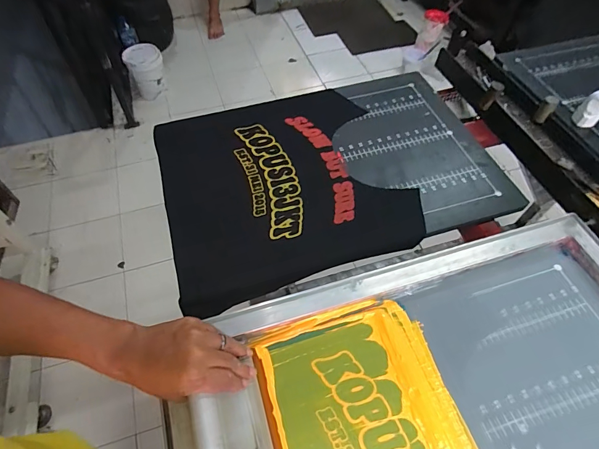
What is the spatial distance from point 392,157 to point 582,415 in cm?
45.7

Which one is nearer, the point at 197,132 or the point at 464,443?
the point at 464,443

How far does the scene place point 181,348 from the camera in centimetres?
36.1

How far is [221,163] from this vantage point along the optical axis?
0.694 m

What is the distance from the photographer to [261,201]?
24.73 inches

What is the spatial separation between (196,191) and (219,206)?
0.177ft

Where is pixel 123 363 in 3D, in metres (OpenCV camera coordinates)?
(-0.180, 0.141, 0.364)

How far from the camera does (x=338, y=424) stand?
446 mm

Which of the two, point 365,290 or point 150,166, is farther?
point 150,166

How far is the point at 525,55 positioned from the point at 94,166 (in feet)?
5.628

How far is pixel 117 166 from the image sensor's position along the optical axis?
169.9 centimetres

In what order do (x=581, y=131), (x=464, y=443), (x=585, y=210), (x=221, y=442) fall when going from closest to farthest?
(x=221, y=442), (x=464, y=443), (x=585, y=210), (x=581, y=131)

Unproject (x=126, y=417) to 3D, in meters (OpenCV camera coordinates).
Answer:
(-0.554, 0.617, 1.146)

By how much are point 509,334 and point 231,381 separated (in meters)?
0.381

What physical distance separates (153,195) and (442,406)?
4.759 feet

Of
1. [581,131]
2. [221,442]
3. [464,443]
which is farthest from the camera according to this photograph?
[581,131]

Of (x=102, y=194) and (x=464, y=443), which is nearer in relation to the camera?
(x=464, y=443)

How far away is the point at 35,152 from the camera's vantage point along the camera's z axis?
5.636 ft

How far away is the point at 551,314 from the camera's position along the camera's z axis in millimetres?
529

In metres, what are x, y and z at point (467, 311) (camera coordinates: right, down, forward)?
(0.238, 0.123, 0.531)

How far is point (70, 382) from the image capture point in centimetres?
119.1

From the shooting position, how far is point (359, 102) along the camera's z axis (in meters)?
0.776

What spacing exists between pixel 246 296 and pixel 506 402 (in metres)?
0.368
